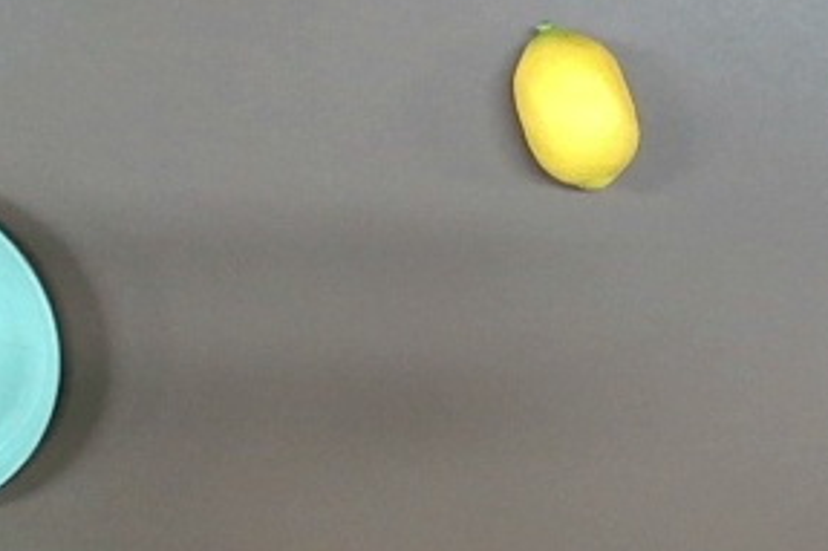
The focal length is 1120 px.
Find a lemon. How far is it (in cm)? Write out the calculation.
Pixel: (578, 113)
Endpoints: (547, 23), (601, 184)
Apparent size = sqrt((601 - 547)^2 + (184 - 23)^2) = 170 px
Physical size: about 8.9 cm
Distance = focal length * physical size / apparent size = 1120 * 8.9 / 170 = 58.6 cm
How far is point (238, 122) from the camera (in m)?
0.638
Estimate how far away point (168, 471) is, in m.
0.669
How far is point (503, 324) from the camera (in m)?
0.653
